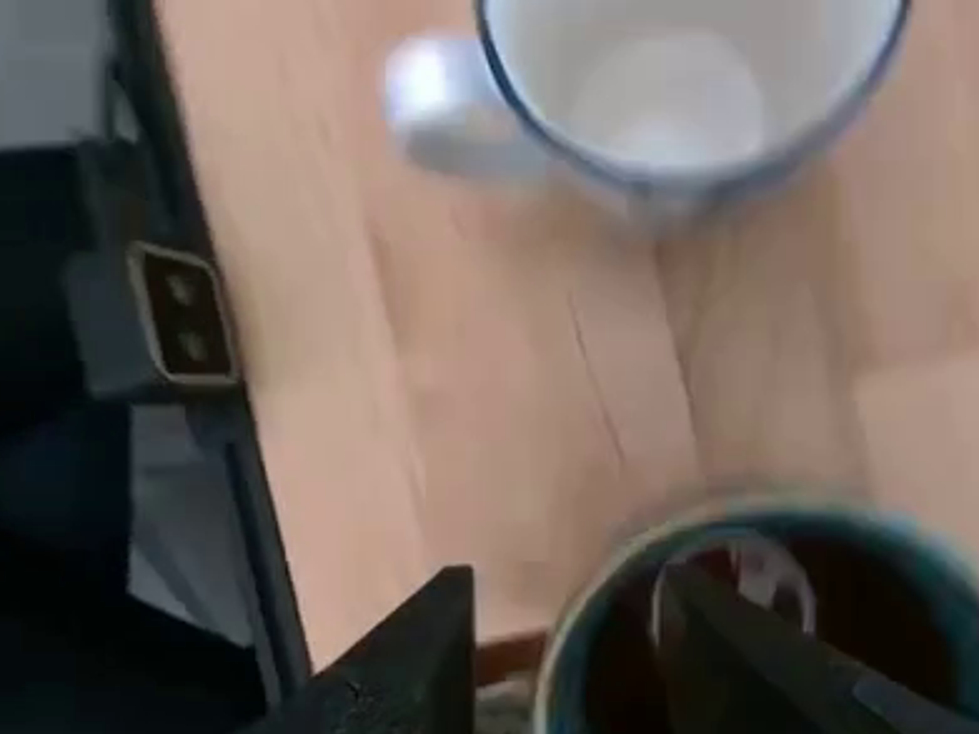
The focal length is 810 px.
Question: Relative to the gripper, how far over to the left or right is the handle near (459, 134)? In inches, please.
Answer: Left by 0.8 inches.

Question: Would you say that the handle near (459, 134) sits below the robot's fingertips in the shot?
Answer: No.

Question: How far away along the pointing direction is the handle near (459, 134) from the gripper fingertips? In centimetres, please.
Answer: About 10.0 centimetres.

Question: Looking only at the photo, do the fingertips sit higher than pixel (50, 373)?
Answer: No.

